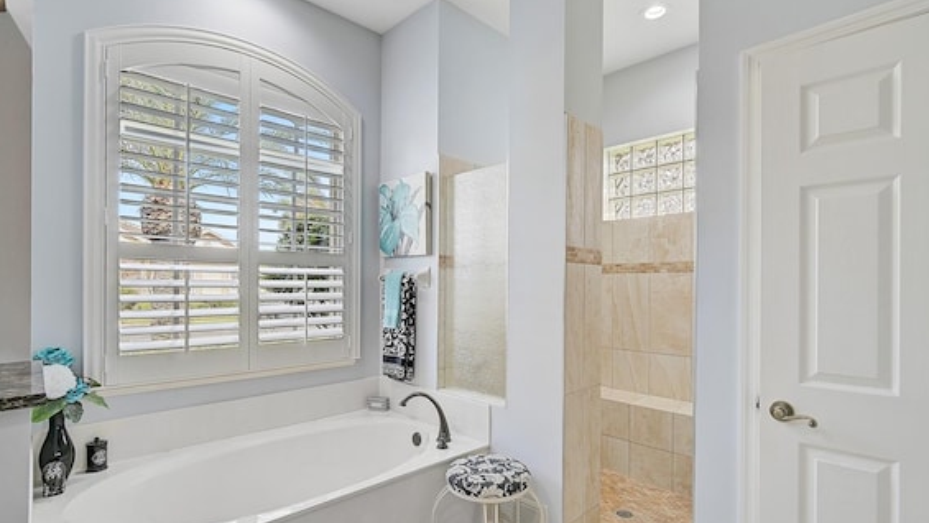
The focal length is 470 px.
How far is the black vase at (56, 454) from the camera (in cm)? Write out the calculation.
Edge pixels: (56, 413), (56, 495)
Real span ≈ 33.7 cm
Apparent span = 495 − 413 = 82 px
Distance from the camera = focal length × real span / apparent span = 470 × 33.7 / 82 = 193.2 cm
